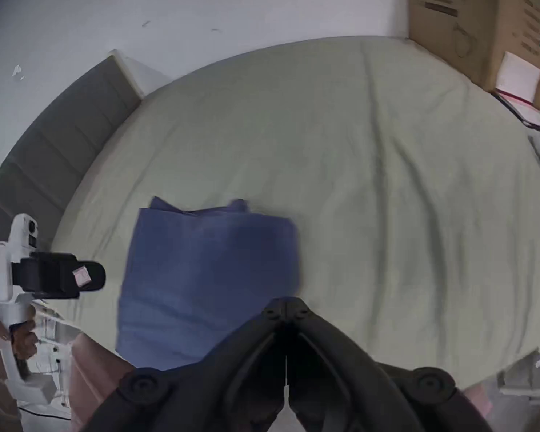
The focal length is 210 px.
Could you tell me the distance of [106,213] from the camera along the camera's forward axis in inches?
15.46

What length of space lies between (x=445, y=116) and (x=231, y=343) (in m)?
0.469

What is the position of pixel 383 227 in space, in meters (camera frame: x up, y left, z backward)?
(-0.013, -0.125, -0.207)

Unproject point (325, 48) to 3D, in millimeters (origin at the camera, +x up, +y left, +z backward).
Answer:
(631, -196, -589)

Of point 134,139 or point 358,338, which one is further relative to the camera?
point 134,139

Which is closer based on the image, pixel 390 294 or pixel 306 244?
pixel 390 294

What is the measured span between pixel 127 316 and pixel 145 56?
1.260 meters

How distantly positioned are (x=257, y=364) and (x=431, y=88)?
0.581 meters

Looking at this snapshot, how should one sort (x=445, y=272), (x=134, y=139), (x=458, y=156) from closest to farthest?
(x=445, y=272) < (x=458, y=156) < (x=134, y=139)

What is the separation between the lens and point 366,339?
155 millimetres

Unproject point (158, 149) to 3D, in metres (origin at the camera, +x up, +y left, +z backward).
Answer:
(0.165, 0.283, -0.456)

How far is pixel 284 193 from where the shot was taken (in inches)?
10.63

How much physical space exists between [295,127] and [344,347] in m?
0.346

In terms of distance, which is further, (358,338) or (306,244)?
(306,244)

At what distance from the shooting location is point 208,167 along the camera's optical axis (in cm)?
34.7

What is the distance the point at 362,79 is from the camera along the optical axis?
1.283 feet

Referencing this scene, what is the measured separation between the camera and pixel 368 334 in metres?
0.157

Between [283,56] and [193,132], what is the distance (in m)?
0.478

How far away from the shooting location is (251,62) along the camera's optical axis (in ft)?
2.162

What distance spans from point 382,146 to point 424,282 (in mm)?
201

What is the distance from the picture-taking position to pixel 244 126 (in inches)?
15.26

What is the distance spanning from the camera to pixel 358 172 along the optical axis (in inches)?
9.99

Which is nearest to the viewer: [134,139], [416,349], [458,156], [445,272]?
[416,349]
